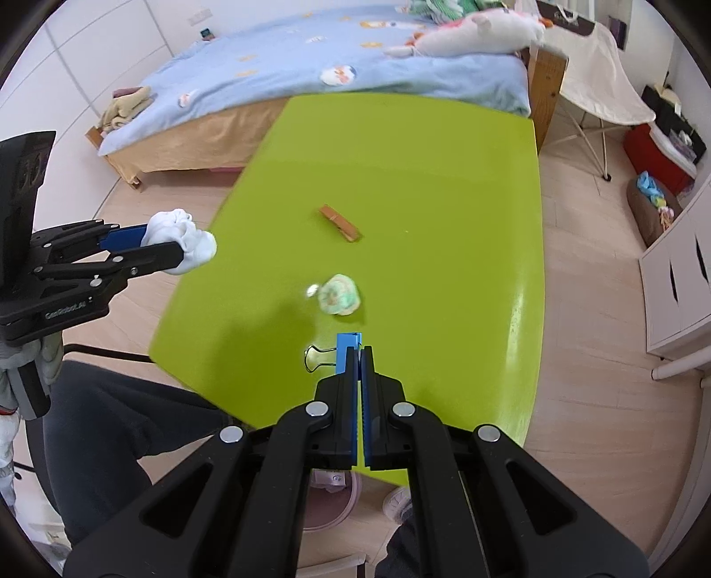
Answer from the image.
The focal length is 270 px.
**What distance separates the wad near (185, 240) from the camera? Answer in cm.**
15.1 cm

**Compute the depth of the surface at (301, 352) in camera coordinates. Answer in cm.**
26.1 cm

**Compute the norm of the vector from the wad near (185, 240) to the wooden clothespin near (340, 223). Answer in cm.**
18.5 cm

